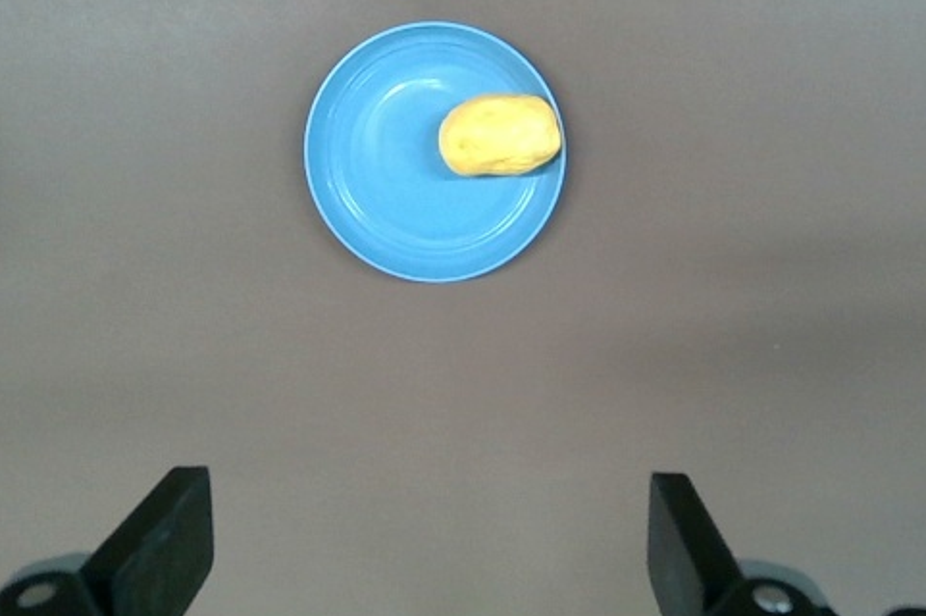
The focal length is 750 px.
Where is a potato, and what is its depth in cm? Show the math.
Location: (499, 137)
Edge pixels: (439, 135), (561, 135)
Apparent size = 561 - 439 = 122 px
Real size ≈ 9.0 cm
Distance = focal length × real size / apparent size = 750 × 9.0 / 122 = 55.3 cm
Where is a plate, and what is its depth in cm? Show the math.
Location: (385, 174)
Edge pixels: (435, 22), (435, 282)
Apparent size = 282 - 22 = 260 px
Real size ≈ 20.1 cm
Distance = focal length × real size / apparent size = 750 × 20.1 / 260 = 58.0 cm
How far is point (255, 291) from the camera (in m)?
0.61
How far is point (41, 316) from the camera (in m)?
0.62
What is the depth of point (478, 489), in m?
0.64
